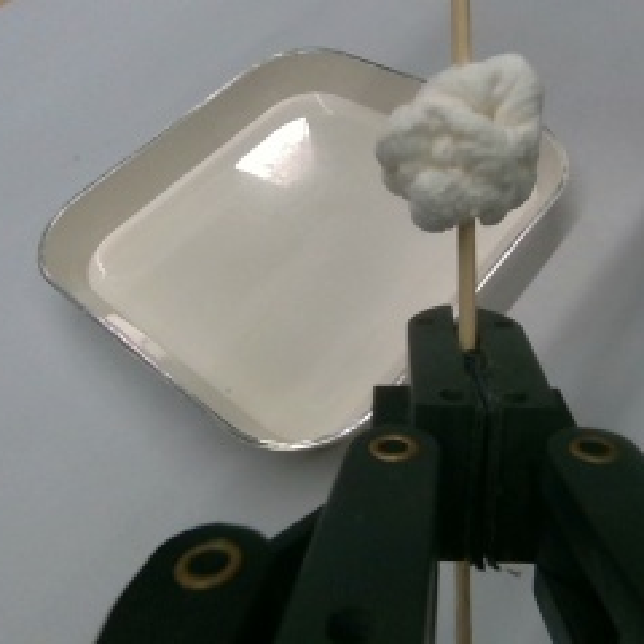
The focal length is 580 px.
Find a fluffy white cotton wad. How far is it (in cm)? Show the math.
Location: (457, 146)
Endpoints: (383, 169), (541, 128)
Span in pixels = √((541 − 383)² + (169 − 128)²) = 163 px
Real span ≈ 2.6 cm
Depth = focal length × real span ÷ span in pixels = 580 × 2.6 ÷ 163 = 9.3 cm
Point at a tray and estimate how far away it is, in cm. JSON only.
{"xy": [240, 250], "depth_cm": 21.4}
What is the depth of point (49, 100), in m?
0.290
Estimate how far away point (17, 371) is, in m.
0.196
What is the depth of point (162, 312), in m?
0.201
